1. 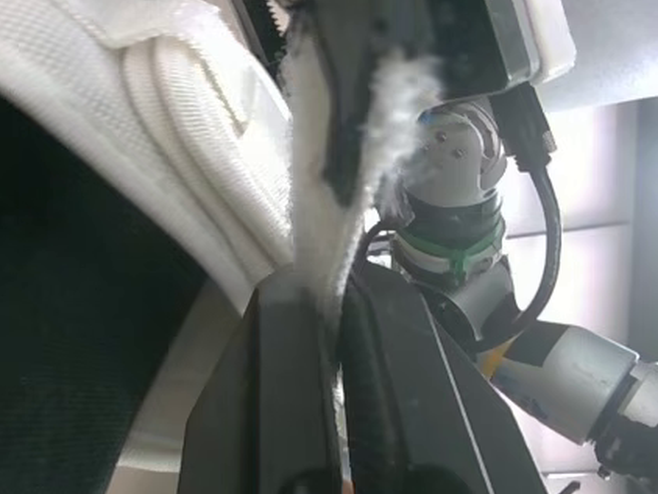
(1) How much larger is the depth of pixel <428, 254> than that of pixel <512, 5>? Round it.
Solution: roughly 0.17 m
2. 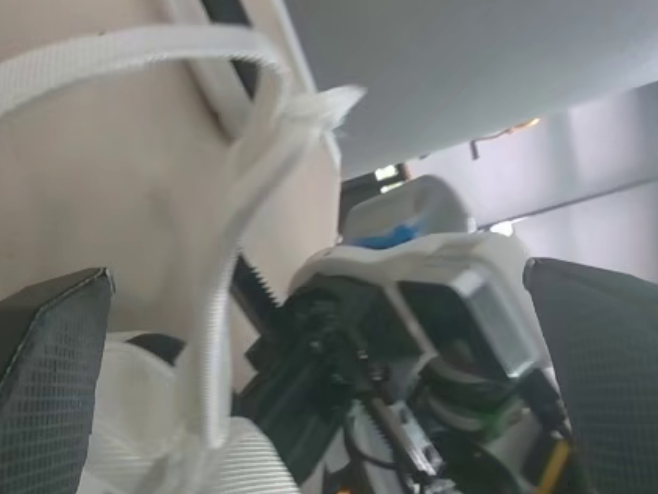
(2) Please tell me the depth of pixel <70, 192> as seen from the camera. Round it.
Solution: roughly 0.21 m
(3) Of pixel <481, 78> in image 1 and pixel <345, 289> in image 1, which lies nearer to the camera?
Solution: pixel <345, 289> in image 1
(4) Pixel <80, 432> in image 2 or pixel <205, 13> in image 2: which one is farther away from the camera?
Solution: pixel <205, 13> in image 2
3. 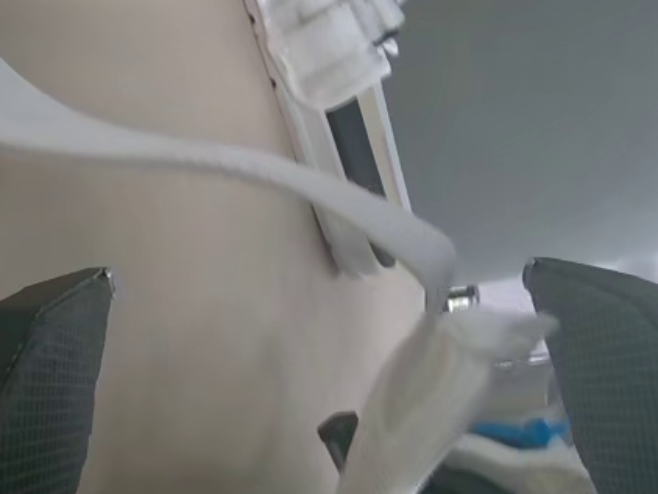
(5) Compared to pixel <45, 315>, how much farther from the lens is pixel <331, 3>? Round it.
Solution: roughly 0.23 m
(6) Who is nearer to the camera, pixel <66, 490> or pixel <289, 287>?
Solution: pixel <66, 490>
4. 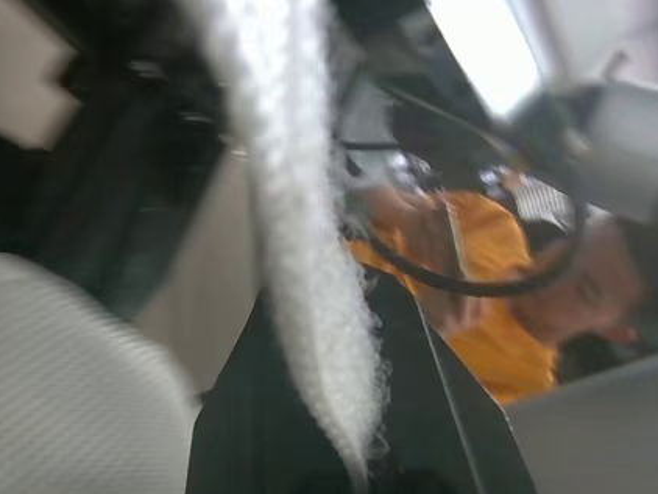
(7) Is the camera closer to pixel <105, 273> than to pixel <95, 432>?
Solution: no
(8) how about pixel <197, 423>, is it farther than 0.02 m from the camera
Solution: yes
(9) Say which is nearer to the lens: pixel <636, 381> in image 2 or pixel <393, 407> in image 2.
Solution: pixel <636, 381> in image 2
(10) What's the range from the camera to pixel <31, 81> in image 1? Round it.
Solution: roughly 0.09 m
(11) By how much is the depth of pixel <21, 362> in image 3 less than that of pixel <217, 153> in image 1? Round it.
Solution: 0.03 m
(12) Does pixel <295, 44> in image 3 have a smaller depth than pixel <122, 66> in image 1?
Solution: no
